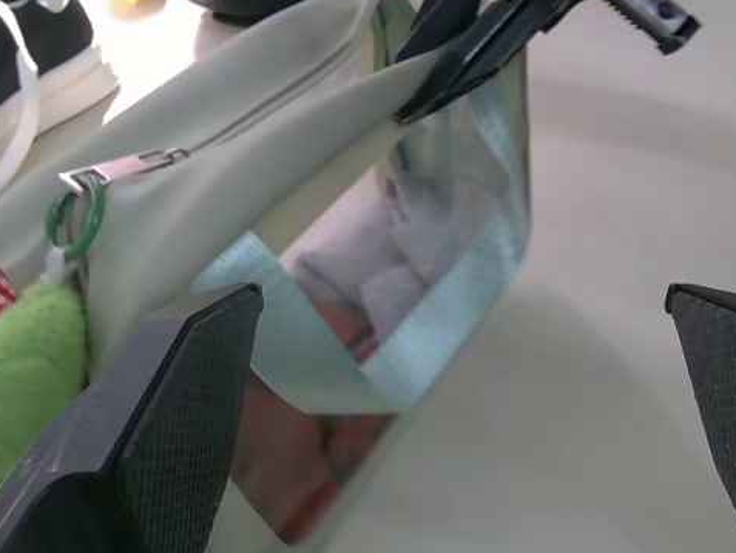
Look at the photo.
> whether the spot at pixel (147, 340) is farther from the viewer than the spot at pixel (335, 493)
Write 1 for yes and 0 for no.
0
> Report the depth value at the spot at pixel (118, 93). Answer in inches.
19.9
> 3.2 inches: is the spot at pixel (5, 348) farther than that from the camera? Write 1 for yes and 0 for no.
1
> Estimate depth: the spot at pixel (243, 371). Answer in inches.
3.7
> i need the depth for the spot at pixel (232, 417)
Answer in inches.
3.4
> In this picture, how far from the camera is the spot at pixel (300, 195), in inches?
7.1
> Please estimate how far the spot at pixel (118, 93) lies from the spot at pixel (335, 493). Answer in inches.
15.4
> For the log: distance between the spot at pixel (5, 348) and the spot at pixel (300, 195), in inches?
3.3
